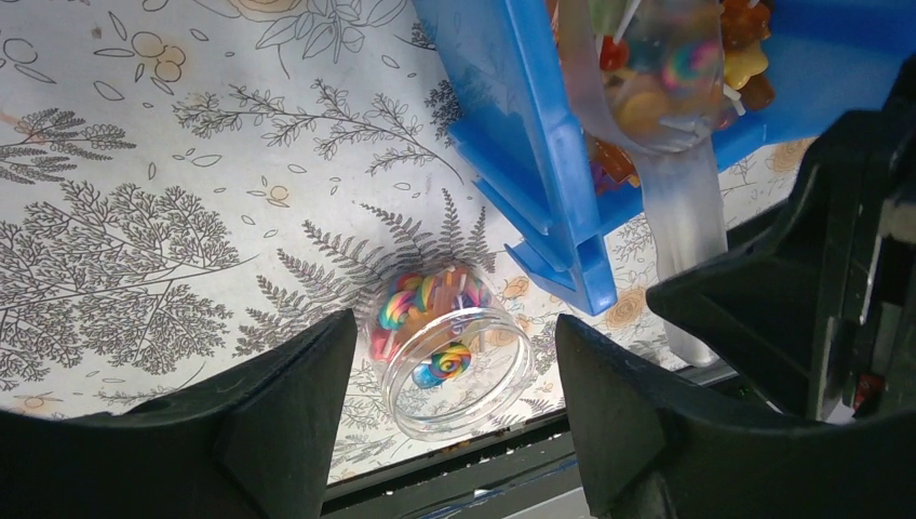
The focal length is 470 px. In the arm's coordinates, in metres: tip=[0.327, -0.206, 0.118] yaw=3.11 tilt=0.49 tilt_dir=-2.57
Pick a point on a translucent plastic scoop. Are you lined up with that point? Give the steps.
Translucent plastic scoop: pixel (647, 103)
Spot straight below the gripper: (369, 191)
Gap right in the image: about 0.083 m
Gap up in the image: about 0.055 m
Image right, in the arm's axes = (cos(yaw), sin(yaw)) = (cos(3.11), sin(3.11)) = (-1.000, 0.032)
Image up, in the arm's axes = (-sin(yaw), cos(yaw)) = (-0.032, -1.000)
Move = gap right * image right + gap up * image up = 0.083 * (-1.000, 0.032) + 0.055 * (-0.032, -1.000) = (-0.085, -0.052) m
New position = tip + move = (0.327, -0.206) + (-0.085, -0.052) = (0.242, -0.258) m
Length of the move = sqrt((-0.085)^2 + (-0.052)^2) = 0.100 m
Lined up (within 0.02 m)? 0.100 >= 0.02, so no
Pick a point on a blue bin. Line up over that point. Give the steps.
Blue bin: pixel (840, 43)
Spot straight below the gripper: (369, 191)
Gap right in the image: about 0.171 m
Gap up in the image: about 0.069 m
Image right, in the arm's axes = (cos(yaw), sin(yaw)) = (cos(3.11), sin(3.11)) = (-1.000, 0.032)
Image up, in the arm's axes = (-sin(yaw), cos(yaw)) = (-0.032, -1.000)
Move = gap right * image right + gap up * image up = 0.171 * (-1.000, 0.032) + 0.069 * (-0.032, -1.000) = (-0.173, -0.064) m
New position = tip + move = (0.327, -0.206) + (-0.173, -0.064) = (0.154, -0.270) m
Length of the move = sqrt((-0.173)^2 + (-0.064)^2) = 0.184 m
Lined up already (within 0.02 m)? 0.184 >= 0.02, so no
